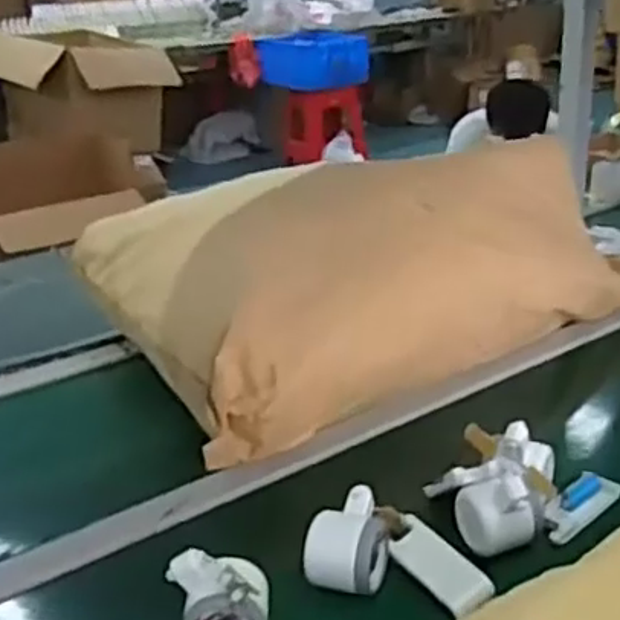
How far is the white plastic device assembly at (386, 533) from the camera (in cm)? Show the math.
Opposite edges: (304, 545), (494, 586)
Actual size ~ 15.4 cm
Size in pixels = sqrt((494 - 304)**2 + (586 - 545)**2) = 194 px
Focal length ~ 880 px
Distance = focal length * actual size / size in pixels = 880 * 15.4 / 194 = 69.9 cm
